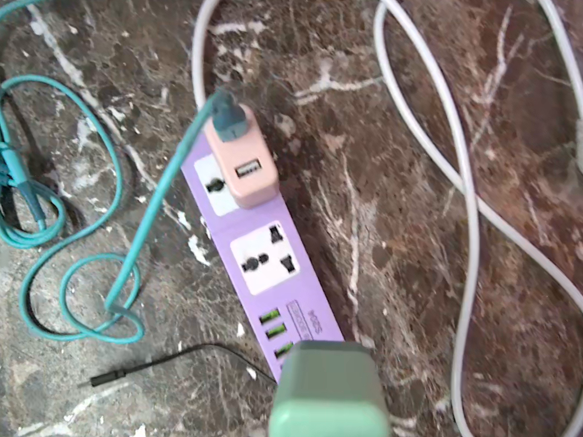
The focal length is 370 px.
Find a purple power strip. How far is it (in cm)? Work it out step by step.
Position in the image: (295, 296)
Opposite edges: (223, 263), (296, 231)
Size in the image = sqrt((296 - 223)**2 + (263 - 231)**2) = 80 px
True size ~ 4.8 cm
Depth = focal length * true size / size in the image = 370 * 4.8 / 80 = 22.2 cm
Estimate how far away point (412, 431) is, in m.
0.276
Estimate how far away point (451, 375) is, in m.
0.281
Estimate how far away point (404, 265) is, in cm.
27.8
